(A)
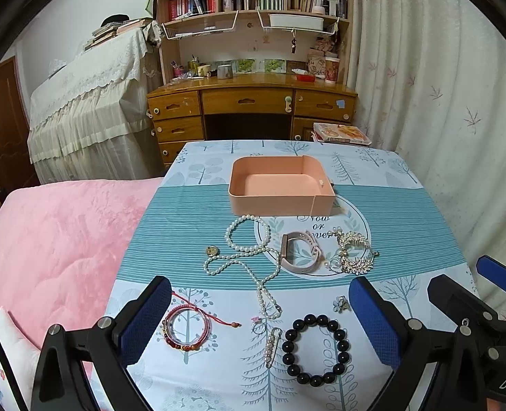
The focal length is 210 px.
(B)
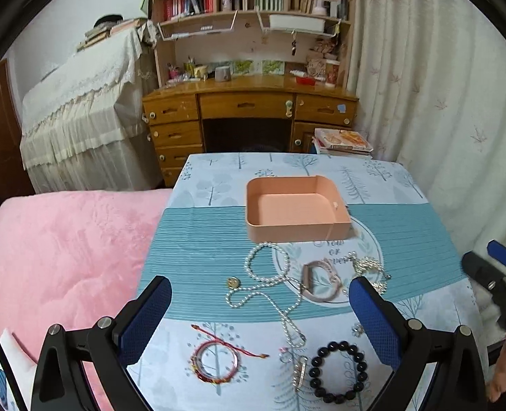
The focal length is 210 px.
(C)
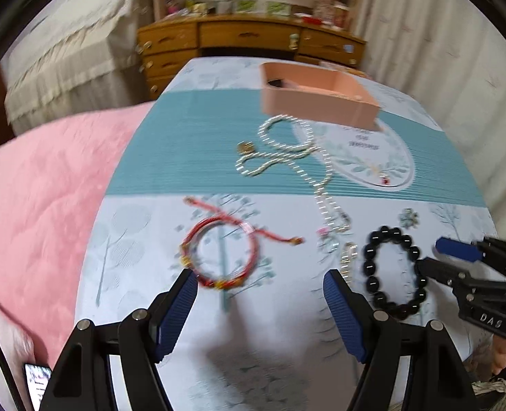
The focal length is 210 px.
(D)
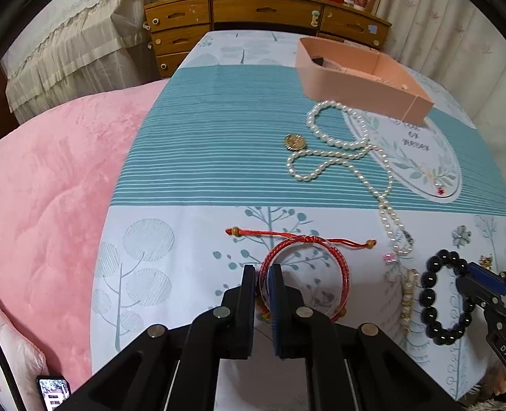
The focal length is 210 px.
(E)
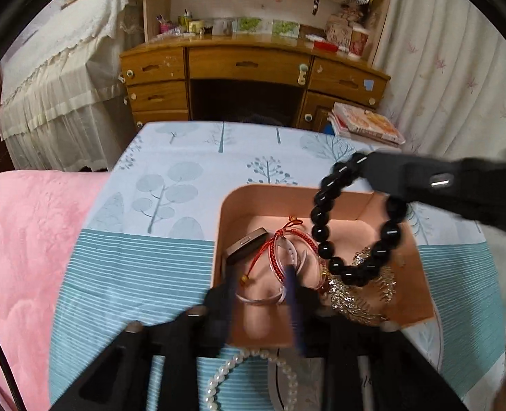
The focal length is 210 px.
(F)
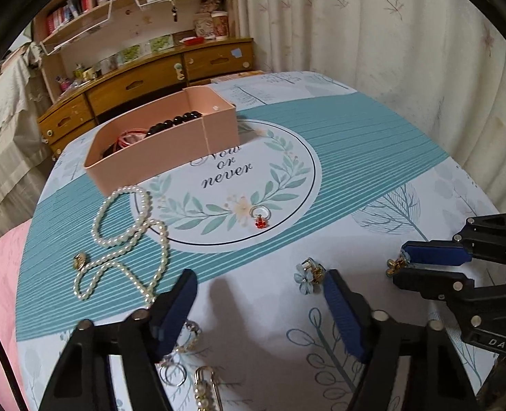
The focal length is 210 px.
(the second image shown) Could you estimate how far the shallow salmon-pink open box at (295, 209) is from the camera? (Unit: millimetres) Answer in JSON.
{"estimate_mm": 417}
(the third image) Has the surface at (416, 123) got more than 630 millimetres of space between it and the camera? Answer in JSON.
{"estimate": false}
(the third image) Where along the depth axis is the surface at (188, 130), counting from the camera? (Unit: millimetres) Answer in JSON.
{"estimate_mm": 262}
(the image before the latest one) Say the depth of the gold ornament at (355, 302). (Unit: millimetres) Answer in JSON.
{"estimate_mm": 148}
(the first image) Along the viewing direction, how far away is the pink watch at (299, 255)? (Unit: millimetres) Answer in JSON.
{"estimate_mm": 304}
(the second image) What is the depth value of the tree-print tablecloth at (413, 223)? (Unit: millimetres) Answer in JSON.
{"estimate_mm": 382}
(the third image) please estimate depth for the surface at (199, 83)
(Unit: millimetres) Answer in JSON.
{"estimate_mm": 345}
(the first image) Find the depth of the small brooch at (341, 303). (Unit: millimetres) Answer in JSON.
{"estimate_mm": 240}
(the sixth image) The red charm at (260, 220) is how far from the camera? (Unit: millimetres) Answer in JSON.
{"estimate_mm": 165}
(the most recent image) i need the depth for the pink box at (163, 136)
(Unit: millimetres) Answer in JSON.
{"estimate_mm": 189}
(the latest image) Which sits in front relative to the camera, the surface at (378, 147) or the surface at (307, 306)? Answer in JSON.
{"estimate": "surface at (307, 306)"}
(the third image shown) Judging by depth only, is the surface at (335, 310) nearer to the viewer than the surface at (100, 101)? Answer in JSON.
{"estimate": true}
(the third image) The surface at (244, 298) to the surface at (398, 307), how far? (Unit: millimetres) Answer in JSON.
{"estimate_mm": 139}
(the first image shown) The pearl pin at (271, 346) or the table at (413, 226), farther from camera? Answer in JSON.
{"estimate": "table"}
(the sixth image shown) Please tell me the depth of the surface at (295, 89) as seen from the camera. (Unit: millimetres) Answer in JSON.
{"estimate_mm": 364}
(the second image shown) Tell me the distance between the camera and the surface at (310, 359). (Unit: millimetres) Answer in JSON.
{"estimate_mm": 217}
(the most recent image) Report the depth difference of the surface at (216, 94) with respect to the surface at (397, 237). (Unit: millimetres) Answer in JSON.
{"estimate_mm": 91}
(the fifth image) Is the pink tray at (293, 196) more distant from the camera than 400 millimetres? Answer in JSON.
{"estimate": false}
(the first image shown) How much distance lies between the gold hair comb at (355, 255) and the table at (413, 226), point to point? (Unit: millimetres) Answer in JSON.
{"estimate_mm": 170}
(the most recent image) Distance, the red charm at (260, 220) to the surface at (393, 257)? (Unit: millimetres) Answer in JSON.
{"estimate_mm": 112}
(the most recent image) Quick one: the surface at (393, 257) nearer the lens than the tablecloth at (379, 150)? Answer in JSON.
{"estimate": true}
